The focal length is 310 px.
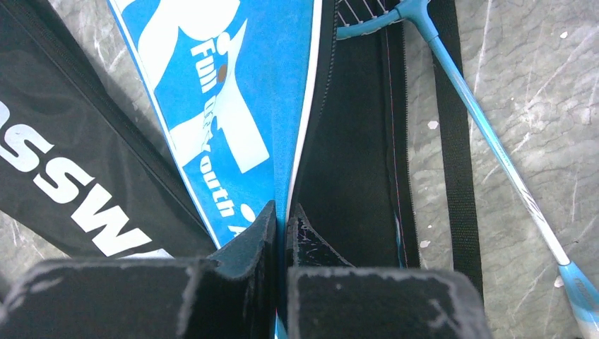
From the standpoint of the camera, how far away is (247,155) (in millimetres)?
181

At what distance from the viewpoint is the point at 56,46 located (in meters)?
0.236

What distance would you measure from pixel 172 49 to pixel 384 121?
0.535 feet

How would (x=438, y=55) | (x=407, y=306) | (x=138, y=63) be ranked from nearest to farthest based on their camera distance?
(x=407, y=306)
(x=438, y=55)
(x=138, y=63)

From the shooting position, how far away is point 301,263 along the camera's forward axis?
0.076m

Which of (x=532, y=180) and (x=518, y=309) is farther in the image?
(x=518, y=309)

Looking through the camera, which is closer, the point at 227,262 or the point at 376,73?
the point at 227,262

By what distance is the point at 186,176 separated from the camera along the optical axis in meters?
0.227

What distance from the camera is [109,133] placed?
0.241 meters

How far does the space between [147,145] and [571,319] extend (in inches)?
14.41

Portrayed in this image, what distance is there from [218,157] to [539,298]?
271 millimetres

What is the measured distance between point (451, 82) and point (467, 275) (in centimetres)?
15.4

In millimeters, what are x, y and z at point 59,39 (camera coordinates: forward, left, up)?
(241, 191, 105)

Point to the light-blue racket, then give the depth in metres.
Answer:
(494,141), 0.219 metres

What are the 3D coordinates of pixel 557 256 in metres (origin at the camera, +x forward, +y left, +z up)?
(0.229, -0.197, -0.065)

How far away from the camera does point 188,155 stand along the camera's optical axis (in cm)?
22.4

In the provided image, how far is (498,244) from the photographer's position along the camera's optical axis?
23.6cm

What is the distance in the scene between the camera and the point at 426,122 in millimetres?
224
